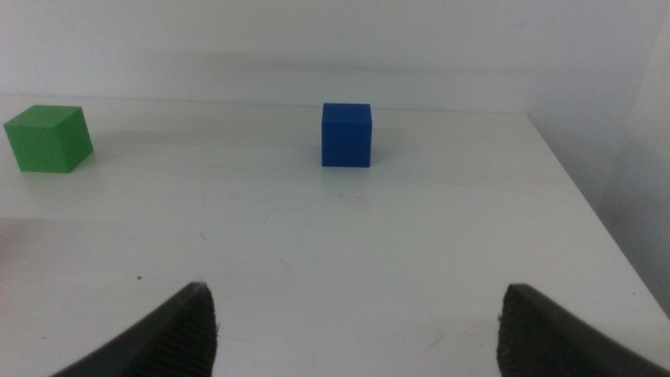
If a vertical line swept across the image from left to right, which would it hit last: the green cube at <47, 131> or the blue cube at <348, 116>? the blue cube
If you packed items into a bag while scanning the picture left to right, would the green cube at <47, 131> go in after the blue cube at <348, 116>? no
